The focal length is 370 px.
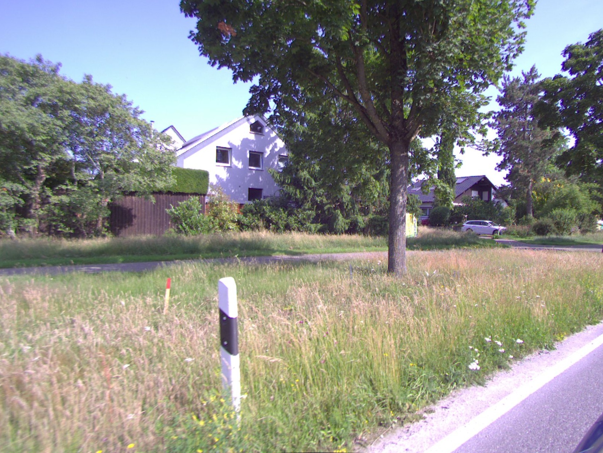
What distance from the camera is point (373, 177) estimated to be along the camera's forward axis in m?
10.8

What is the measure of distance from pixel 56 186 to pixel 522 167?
3677cm

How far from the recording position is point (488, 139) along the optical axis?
22.3 feet

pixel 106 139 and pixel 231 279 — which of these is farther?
pixel 106 139

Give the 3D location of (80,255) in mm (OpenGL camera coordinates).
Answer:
(-6818, -840, -11917)

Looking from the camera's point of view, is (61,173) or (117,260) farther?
(61,173)

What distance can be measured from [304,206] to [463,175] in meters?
42.9

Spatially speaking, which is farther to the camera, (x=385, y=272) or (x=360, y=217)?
(x=360, y=217)

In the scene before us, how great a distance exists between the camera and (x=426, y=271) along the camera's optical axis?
26.9ft

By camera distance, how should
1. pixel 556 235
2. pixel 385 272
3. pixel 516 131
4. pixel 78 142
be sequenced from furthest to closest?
1. pixel 516 131
2. pixel 556 235
3. pixel 78 142
4. pixel 385 272

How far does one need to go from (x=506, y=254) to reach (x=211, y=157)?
833 inches

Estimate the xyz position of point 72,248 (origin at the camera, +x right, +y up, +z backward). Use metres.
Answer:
(-7.12, -0.64, -12.04)

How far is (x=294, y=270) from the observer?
26.4 ft

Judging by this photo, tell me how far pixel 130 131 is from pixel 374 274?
45.2ft

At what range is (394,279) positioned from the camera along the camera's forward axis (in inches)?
288

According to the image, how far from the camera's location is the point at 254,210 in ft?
73.7

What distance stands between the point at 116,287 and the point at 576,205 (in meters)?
34.6

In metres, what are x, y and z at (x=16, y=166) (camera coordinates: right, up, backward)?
(-11.97, 2.43, -16.30)

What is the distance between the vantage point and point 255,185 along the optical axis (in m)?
28.9

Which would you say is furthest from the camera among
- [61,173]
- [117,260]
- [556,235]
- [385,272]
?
[556,235]

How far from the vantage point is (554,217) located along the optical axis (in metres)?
28.7

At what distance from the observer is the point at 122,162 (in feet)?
53.7

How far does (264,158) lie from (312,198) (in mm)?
8476
